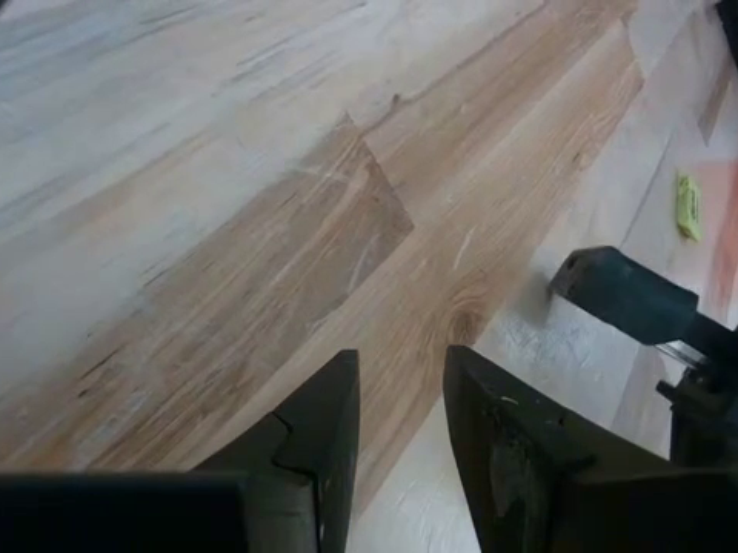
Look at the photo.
1. the depth at the point at x=729, y=346? Tell me briefly.
6.5 inches.
2. How much farther away does the point at x=325, y=89 sit than the point at x=469, y=426? Answer in a sentence.
Depth difference is 2.1 inches.
3. which of the point at x=688, y=410 and the point at x=543, y=103 does the camera see from farther away
Answer in a sentence.
The point at x=543, y=103 is deeper.
